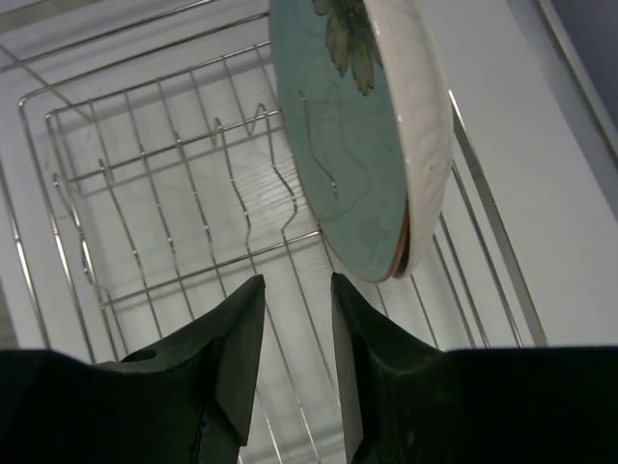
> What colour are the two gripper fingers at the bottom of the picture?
The gripper fingers are black.
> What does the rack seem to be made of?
It seems to be made of shiny metal wire.
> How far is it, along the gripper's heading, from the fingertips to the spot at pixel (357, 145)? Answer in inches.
4 inches
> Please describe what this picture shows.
A black two-fingered gripper reaches towards a wire rack on a pale surface, where plates with a pale blue-green face and a leaf-like design stand upright.
